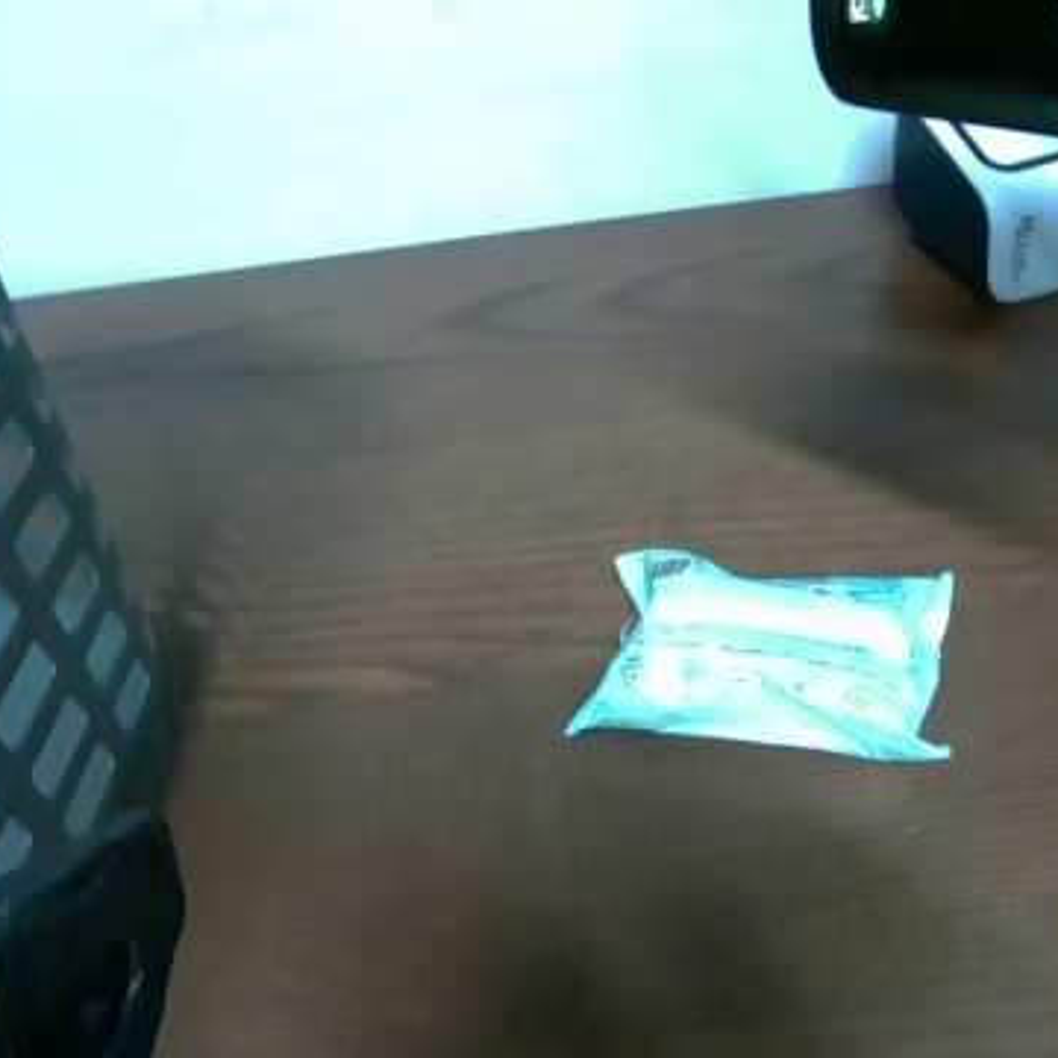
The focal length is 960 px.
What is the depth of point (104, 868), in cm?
8.6
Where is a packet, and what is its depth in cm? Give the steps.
Position in the image: (780, 662)
Endpoints: (625, 643), (939, 667)
Size in pixels = sqrt((939 - 625)^2 + (667 - 643)^2) = 315 px
True size: about 10.8 cm
Distance = focal length * true size / size in pixels = 960 * 10.8 / 315 = 32.9 cm
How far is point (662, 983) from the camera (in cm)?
26.7
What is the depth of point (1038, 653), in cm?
33.7
